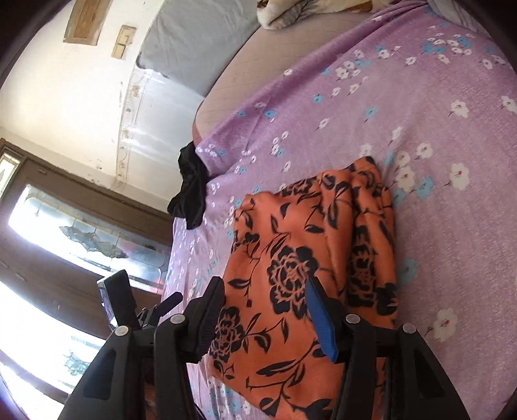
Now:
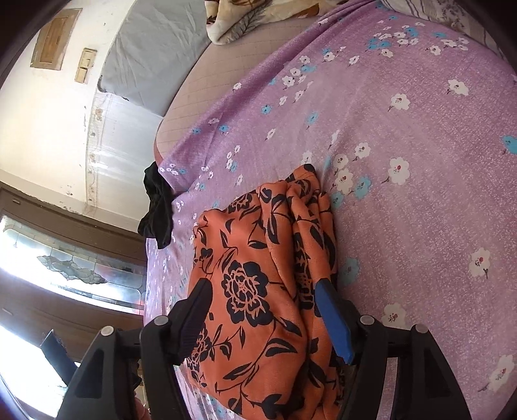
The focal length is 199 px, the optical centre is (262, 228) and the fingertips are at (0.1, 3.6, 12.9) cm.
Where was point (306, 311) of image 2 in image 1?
[363, 309]
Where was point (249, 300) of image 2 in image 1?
[297, 290]
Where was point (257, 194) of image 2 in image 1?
[318, 180]
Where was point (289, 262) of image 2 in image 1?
[345, 254]
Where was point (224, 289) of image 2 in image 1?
[268, 276]
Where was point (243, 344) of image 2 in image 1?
[286, 338]
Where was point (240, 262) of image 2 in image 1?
[292, 247]
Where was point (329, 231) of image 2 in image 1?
[391, 228]
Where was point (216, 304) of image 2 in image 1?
[257, 291]
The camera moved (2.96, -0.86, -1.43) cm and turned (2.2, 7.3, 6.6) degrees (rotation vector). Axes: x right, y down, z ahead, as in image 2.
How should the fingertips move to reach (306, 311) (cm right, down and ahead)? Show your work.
In image 1: (363, 309)
Lens distortion: too large to triangulate
Depth by eye ≈ 13.6 cm
Right of the camera ≈ 3.3 cm
Down from the camera ≈ 6.2 cm
Offset = (right, down, depth) - fingertips = (3.3, 6.2, 13.6) - (0.1, 3.6, 12.9) = (3.2, 2.6, 0.7) cm
Between the fingers? no
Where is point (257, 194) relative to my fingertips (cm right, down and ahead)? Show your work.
In image 1: (318, 180)
Lens distortion: too large to triangulate
Depth by eye ≈ 21.0 cm
Right of the camera = (x - centre x) · depth / focal length = (257 - 262) · 21.0 / 199 = -0.5 cm
Down from the camera = (y - centre y) · depth / focal length = (194 - 228) · 21.0 / 199 = -3.6 cm
Offset = (right, down, depth) - fingertips = (-0.5, -3.6, 21.0) - (0.1, 3.6, 12.9) = (-0.6, -7.2, 8.1) cm
Between the fingers? no
